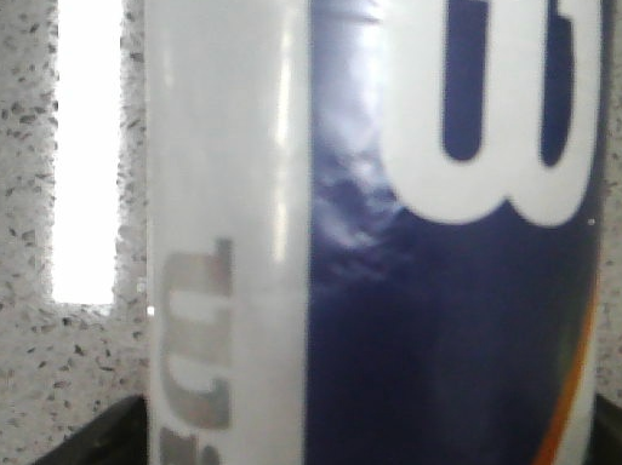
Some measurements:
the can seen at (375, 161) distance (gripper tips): 0.068 metres
